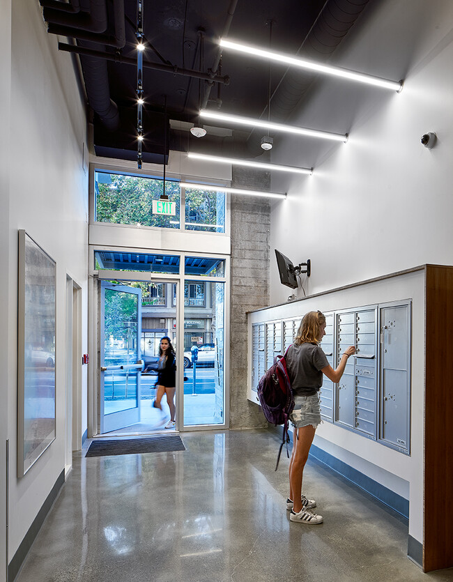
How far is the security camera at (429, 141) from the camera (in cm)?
296.3
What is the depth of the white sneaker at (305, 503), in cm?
315.2
